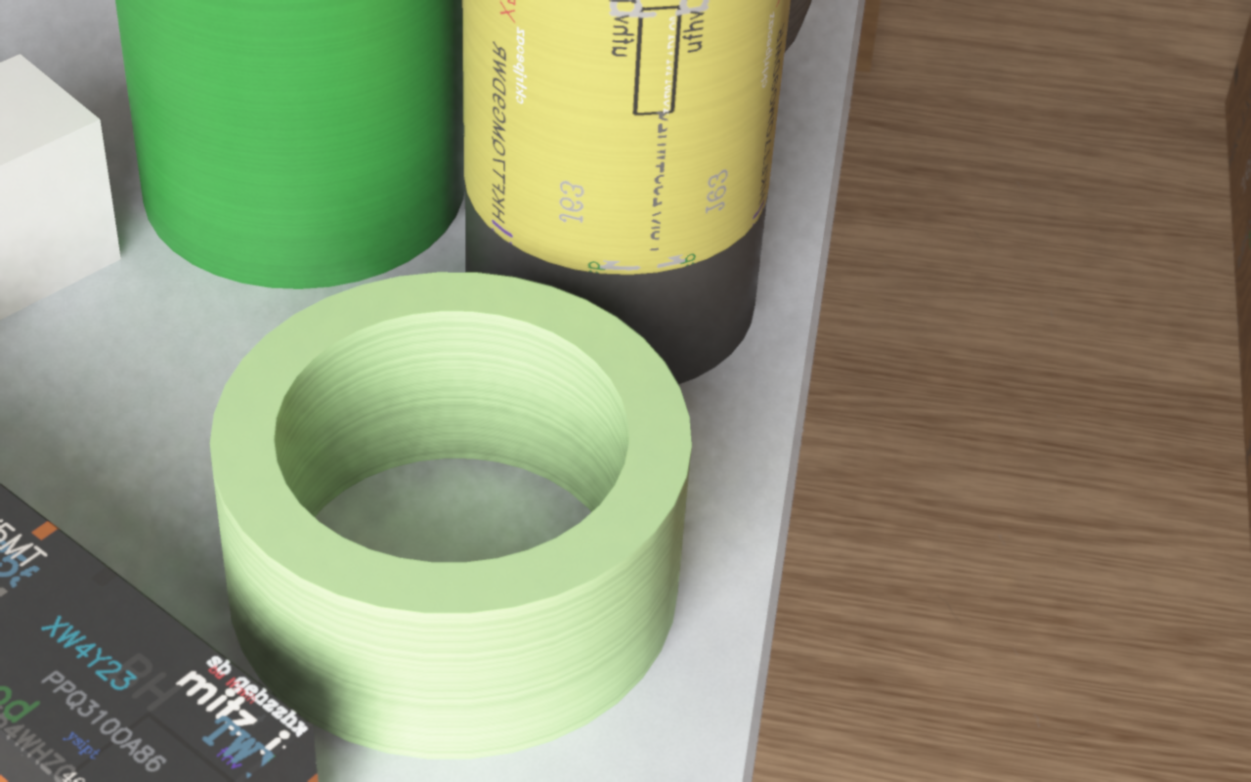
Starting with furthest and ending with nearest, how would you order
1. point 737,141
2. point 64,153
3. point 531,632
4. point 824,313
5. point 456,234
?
point 824,313 → point 456,234 → point 64,153 → point 737,141 → point 531,632

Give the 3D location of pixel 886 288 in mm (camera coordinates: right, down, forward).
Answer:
(177, -69, 1510)

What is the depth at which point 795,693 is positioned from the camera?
1258mm

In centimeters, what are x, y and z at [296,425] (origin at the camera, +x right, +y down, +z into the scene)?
(-7.3, 0.8, 49.6)

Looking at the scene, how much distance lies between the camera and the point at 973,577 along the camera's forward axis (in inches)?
52.22

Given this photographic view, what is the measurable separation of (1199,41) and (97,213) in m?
1.322

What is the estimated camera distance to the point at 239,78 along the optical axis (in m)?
0.534

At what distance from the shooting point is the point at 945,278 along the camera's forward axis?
1.520 m

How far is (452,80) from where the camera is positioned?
571mm

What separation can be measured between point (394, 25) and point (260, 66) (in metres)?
0.034

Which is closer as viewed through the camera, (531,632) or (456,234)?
(531,632)

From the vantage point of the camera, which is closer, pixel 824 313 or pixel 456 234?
pixel 456 234

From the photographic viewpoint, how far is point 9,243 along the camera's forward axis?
555mm

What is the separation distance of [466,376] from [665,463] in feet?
0.221

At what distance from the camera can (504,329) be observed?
1.667 ft

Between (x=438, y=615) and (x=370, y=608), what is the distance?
0.045 ft

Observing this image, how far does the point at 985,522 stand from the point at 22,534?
0.960 meters

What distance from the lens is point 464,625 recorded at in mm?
445

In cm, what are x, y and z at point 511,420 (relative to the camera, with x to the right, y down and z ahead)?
(-2.7, 0.7, 52.8)

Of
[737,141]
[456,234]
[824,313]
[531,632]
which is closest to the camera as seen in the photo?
[531,632]

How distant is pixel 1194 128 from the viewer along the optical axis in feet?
5.429

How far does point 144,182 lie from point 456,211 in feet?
0.272

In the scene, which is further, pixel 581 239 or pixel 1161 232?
pixel 1161 232
